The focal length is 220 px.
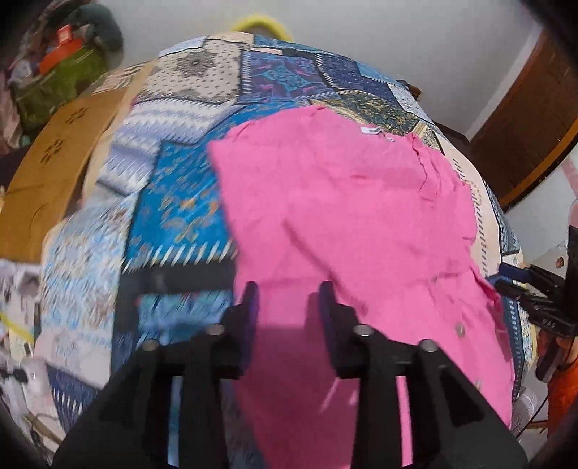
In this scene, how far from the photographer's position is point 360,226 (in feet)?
0.575

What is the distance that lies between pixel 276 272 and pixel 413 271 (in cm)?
11.2

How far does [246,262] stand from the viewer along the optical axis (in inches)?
5.88

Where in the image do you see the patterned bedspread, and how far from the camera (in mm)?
[173,217], 173 mm

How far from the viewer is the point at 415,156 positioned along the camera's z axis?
0.264m

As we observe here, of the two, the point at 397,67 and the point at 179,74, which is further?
the point at 397,67

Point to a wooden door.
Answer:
(534, 119)

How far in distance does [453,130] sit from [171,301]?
2535mm

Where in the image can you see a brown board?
[54,162]

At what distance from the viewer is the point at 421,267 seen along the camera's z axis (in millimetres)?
168

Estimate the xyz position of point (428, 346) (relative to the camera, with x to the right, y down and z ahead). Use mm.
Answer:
(52, 43, 63)

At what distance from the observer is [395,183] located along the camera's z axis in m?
0.217

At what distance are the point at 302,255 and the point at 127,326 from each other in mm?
166

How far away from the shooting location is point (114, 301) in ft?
0.518

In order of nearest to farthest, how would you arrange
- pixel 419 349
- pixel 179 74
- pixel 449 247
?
pixel 419 349 < pixel 449 247 < pixel 179 74

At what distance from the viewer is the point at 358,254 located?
160mm

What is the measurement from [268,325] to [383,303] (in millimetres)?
79

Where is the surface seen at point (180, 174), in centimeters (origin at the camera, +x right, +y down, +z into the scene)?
(-15.7, -8.4, 28.3)

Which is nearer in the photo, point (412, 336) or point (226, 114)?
point (412, 336)

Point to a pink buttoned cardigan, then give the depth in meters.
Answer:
(343, 217), 0.178 meters

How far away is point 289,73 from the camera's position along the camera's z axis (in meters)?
0.413
